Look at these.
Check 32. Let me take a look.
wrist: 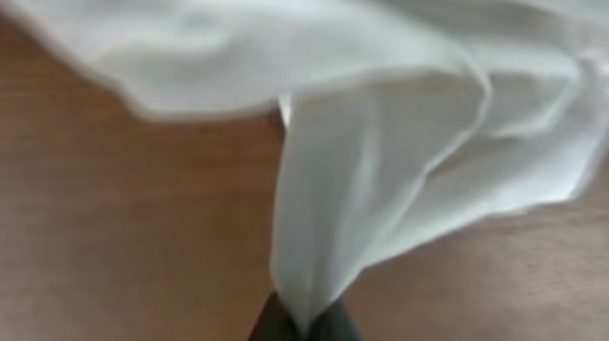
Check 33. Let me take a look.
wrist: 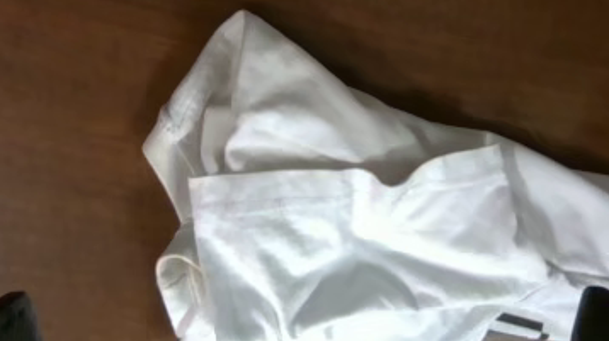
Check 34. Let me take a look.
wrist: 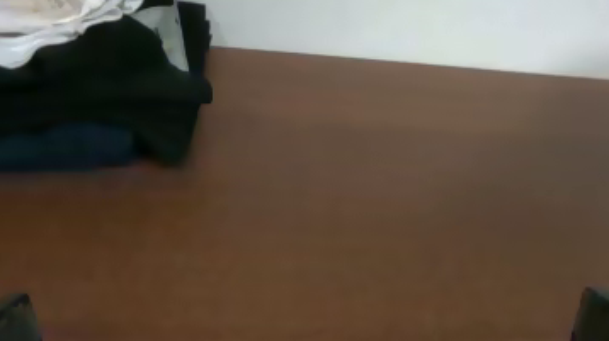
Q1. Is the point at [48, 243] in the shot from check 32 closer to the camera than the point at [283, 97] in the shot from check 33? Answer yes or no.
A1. yes

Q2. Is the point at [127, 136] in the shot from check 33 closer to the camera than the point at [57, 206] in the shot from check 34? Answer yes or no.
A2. yes

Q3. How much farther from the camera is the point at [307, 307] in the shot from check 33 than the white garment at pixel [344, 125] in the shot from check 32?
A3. 91 mm

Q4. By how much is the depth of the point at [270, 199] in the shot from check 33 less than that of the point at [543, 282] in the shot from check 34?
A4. 101 mm

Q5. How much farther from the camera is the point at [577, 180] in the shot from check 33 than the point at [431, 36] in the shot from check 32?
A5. 133 mm

